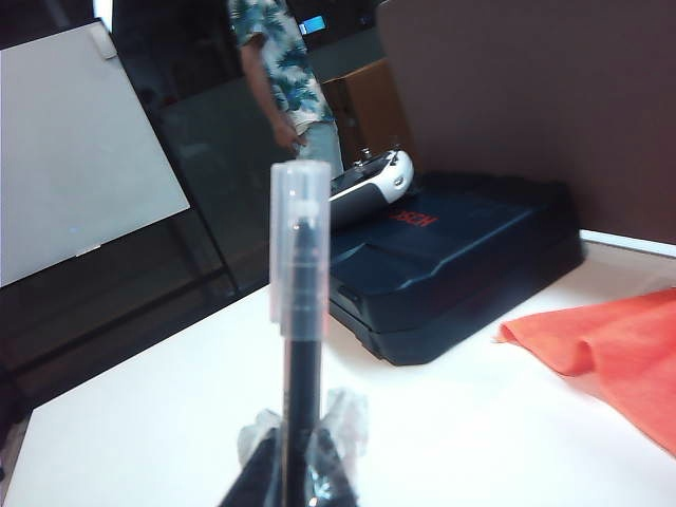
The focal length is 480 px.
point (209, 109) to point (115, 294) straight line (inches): 40.4
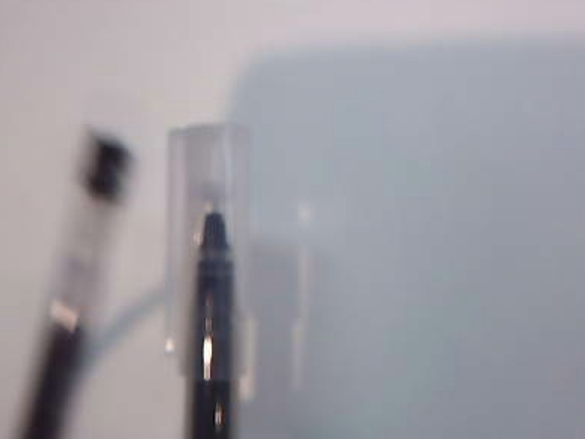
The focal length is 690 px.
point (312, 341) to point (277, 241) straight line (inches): 0.8
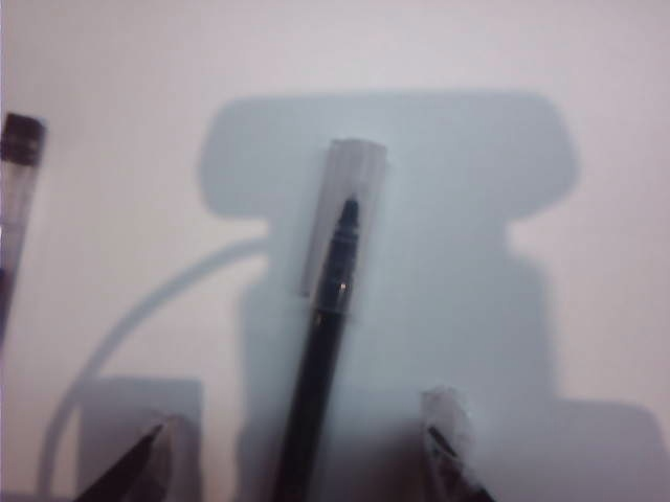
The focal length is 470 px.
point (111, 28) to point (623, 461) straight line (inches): 6.0
